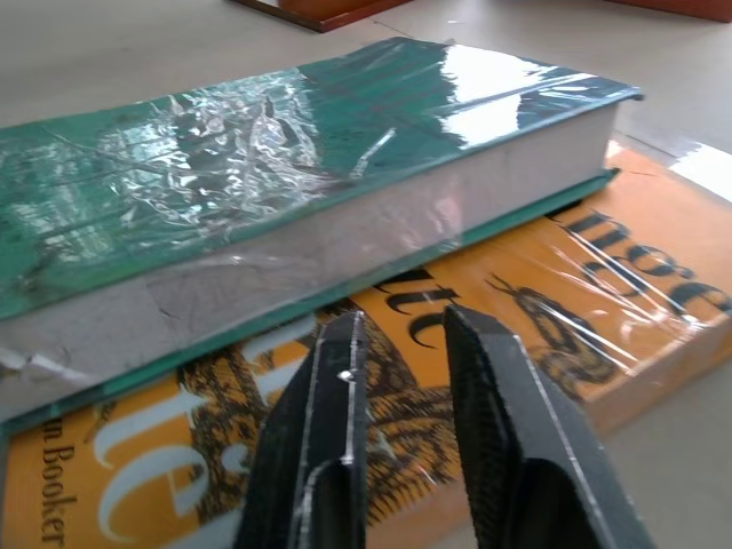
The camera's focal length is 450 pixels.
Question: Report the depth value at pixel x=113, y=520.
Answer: 10 cm

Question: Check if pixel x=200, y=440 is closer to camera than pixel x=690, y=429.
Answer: yes

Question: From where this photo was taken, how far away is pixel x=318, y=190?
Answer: 12 cm

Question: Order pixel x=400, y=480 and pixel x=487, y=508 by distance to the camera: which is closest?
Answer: pixel x=487, y=508

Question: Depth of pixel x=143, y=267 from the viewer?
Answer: 11 cm

